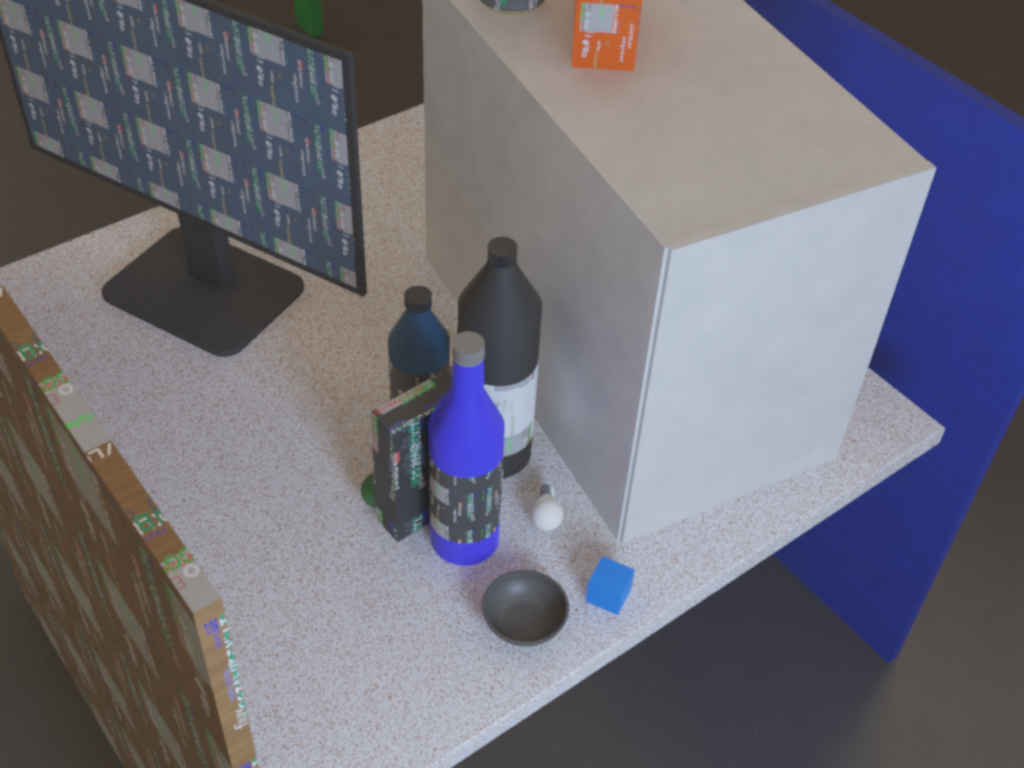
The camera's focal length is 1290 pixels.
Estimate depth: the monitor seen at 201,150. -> 1.47 m
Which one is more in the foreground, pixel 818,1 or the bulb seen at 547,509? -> the bulb seen at 547,509
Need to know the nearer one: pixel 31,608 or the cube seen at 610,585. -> the cube seen at 610,585
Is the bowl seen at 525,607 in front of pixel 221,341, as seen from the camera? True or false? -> true
